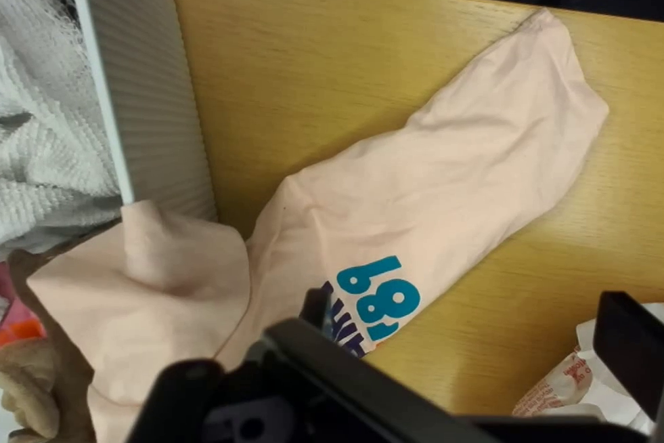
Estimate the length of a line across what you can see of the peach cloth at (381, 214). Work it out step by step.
Physical size ≈ 36.2 cm
Endpoints: (85, 356), (606, 107)
Apparent size = √((606 - 85)² + (356 - 107)²) = 577 px
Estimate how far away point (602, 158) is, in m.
0.388
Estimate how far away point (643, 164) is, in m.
0.390
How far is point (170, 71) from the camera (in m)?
0.319
